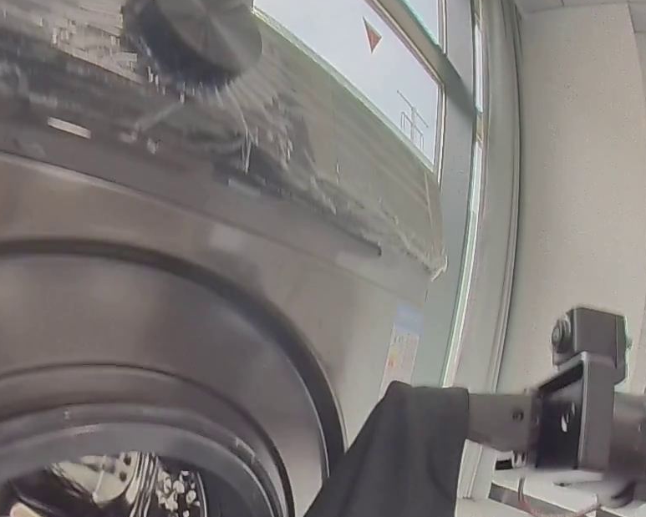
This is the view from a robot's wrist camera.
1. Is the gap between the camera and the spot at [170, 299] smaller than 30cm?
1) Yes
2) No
1) Yes
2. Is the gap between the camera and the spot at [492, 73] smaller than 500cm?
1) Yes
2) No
1) Yes
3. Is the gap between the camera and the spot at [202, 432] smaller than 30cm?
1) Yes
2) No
1) Yes
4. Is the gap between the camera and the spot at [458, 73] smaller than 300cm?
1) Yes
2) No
1) Yes
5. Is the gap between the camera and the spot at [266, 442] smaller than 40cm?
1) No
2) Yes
2) Yes
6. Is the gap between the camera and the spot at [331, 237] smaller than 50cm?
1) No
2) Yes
2) Yes
